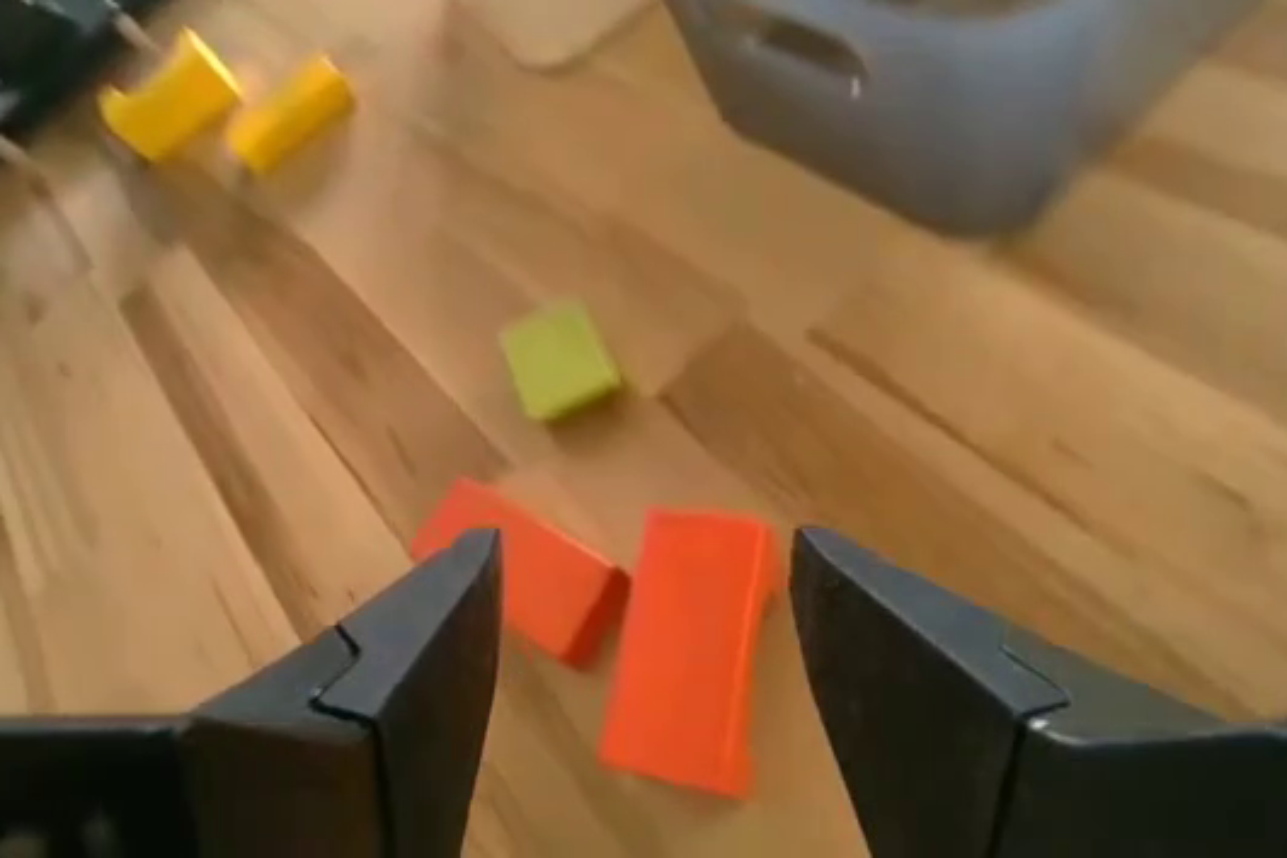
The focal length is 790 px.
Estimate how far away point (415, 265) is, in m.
0.30
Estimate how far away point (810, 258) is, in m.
0.24
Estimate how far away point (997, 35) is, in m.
0.16
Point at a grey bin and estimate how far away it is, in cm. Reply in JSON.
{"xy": [946, 93], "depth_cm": 17.6}
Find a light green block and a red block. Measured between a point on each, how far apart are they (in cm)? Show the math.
Light green block: at (563, 369), depth ≈ 23.9 cm
Red block: at (704, 580), depth ≈ 18.5 cm
Difference in the image plane ≈ 6.3 cm
Depth difference = 23.9 − 18.5 = 5.4 cm
Total distance = √(difference in the image plane² + depth difference²) = √(6.3² + 5.4²) = 8.3 cm
